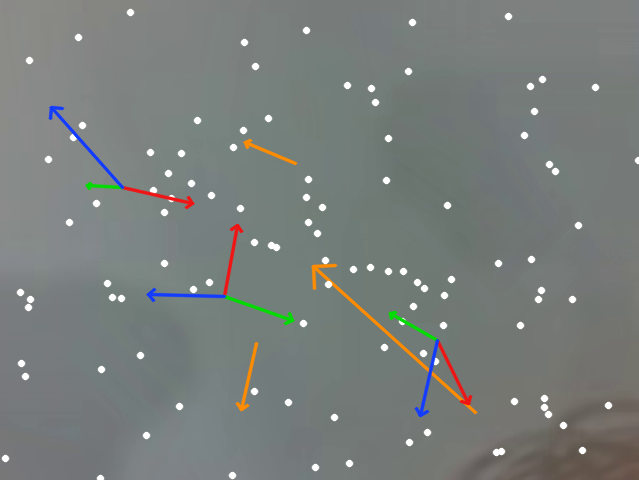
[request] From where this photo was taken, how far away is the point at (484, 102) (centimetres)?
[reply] 27.0
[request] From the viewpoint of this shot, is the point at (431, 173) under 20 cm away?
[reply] No
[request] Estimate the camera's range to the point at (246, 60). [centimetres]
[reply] 25.2
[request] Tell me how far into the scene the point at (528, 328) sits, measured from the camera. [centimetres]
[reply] 24.9
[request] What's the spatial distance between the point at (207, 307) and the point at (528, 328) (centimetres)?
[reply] 8.2
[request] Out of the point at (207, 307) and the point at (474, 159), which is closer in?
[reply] point at (207, 307)
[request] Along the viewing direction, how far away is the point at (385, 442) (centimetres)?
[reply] 22.6
